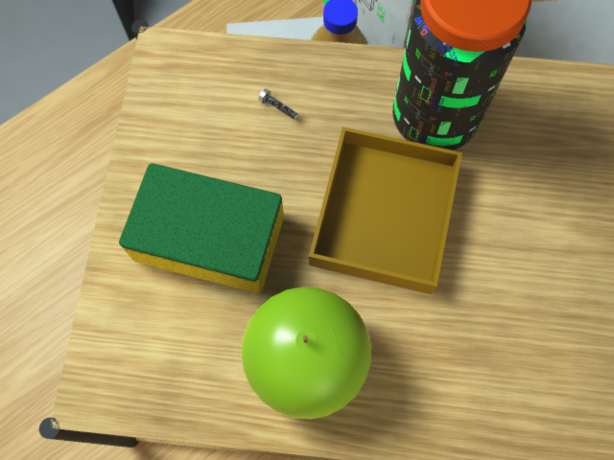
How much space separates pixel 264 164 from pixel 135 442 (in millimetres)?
305

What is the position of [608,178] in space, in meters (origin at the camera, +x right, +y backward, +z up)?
(0.224, -0.488, 0.038)

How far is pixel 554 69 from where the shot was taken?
521 mm

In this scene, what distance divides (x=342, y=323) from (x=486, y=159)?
0.192 m

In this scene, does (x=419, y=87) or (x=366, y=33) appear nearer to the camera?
(x=419, y=87)

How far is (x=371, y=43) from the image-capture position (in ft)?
2.366

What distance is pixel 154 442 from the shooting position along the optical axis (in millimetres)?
616

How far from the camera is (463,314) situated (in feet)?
1.491

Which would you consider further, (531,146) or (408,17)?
(408,17)

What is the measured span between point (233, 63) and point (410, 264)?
0.703 feet

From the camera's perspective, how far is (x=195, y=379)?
0.441 m

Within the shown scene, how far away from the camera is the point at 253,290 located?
454mm

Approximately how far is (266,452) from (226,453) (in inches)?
1.58

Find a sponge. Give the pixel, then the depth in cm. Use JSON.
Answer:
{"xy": [203, 227], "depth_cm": 43.7}

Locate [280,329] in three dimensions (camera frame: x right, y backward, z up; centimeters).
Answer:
(-1.5, -37.9, -5.7)

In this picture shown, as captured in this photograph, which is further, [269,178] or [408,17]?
[408,17]

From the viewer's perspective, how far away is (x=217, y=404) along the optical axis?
43.5cm

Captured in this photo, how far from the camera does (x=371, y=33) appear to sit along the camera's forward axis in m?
0.707
